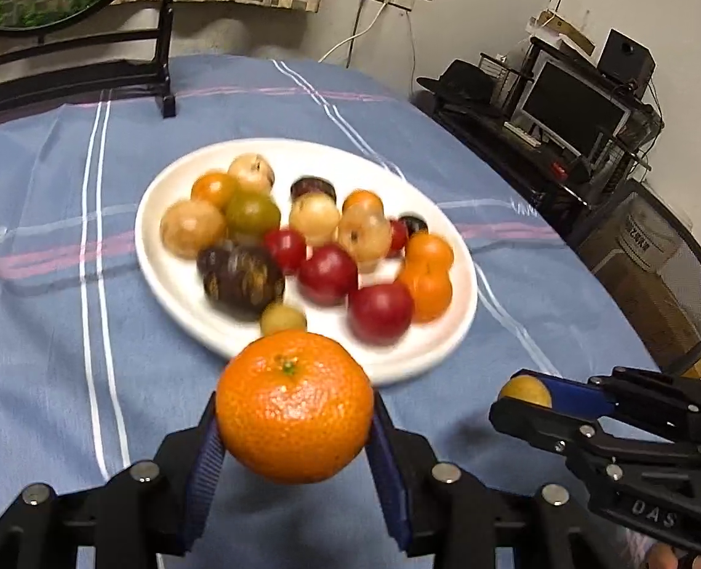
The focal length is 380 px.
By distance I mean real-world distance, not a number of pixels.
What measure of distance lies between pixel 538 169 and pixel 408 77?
2.130ft

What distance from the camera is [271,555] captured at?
0.139 m

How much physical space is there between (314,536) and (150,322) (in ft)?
0.512

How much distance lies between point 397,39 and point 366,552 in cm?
144.6

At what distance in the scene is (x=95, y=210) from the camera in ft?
0.827

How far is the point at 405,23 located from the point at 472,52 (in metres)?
0.361

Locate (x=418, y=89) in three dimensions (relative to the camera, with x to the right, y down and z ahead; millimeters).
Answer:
(295, -775, 1356)

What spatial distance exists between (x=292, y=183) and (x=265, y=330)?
0.510ft

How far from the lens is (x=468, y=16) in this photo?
1180mm

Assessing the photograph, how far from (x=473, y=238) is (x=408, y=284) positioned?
156mm

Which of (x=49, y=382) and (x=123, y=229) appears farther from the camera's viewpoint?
(x=123, y=229)

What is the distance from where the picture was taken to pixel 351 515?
16.5cm

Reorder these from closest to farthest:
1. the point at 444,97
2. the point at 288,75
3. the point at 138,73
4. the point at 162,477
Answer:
the point at 162,477
the point at 138,73
the point at 288,75
the point at 444,97

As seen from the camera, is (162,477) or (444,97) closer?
(162,477)

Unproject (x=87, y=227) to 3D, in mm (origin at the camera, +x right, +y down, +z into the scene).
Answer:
(-200, -48, 238)

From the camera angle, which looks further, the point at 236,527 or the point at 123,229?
the point at 123,229

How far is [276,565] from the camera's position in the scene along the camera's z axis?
13.7cm

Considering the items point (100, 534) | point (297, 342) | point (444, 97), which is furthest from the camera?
point (444, 97)

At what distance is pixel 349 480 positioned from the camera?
0.179 m

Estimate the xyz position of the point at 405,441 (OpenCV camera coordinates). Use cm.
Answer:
(1.6, 4.1, 9.5)

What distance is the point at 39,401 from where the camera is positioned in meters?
0.138

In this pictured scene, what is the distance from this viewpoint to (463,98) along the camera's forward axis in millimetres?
1164

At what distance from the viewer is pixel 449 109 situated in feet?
4.090
